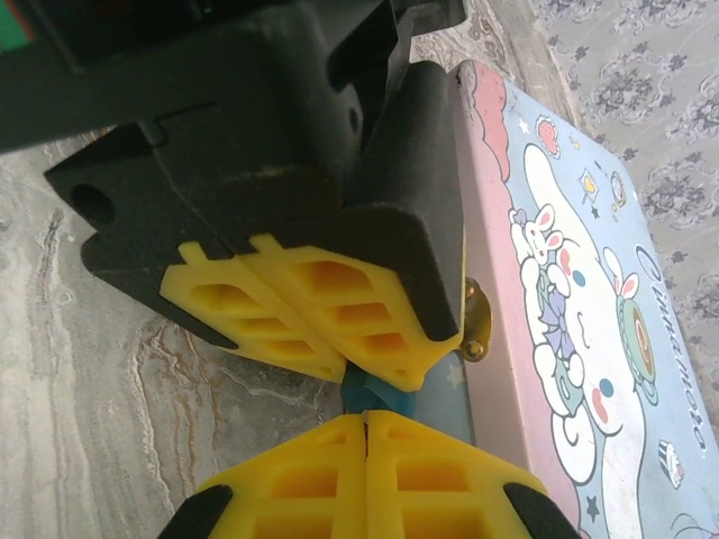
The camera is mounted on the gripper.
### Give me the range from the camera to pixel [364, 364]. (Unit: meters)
From where the picture was taken, pixel [364, 364] is about 0.090 meters away.

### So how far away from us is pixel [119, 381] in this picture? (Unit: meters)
From where the picture was taken, pixel [119, 381] is about 0.118 meters away.

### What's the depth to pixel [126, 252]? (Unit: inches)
The z-distance from the camera to pixel [126, 252] is 2.5 inches.

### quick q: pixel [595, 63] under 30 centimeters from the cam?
No

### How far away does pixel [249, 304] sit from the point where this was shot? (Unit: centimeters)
Pixel [249, 304] has a depth from the camera of 7.5 centimeters.

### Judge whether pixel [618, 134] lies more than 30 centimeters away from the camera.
Yes

